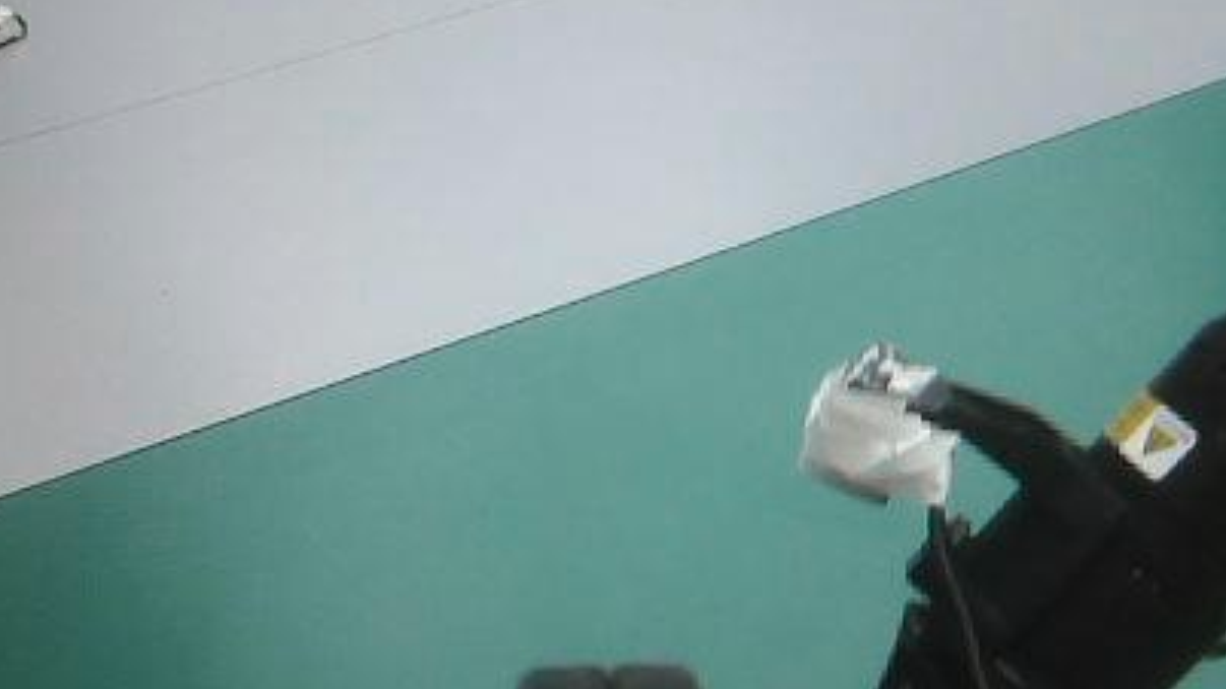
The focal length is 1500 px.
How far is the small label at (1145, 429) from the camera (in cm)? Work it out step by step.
Real size ≈ 2.2 cm
Opposite edges: (1126, 410), (1178, 461)
Size in pixels = √((1178 - 1126)² + (461 - 410)²) = 73 px
Depth = focal length · real size / size in pixels = 1500 · 2.2 / 73 = 45.2 cm
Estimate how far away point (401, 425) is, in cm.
79.0
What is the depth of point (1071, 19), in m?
2.549
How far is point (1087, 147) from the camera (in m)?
0.924
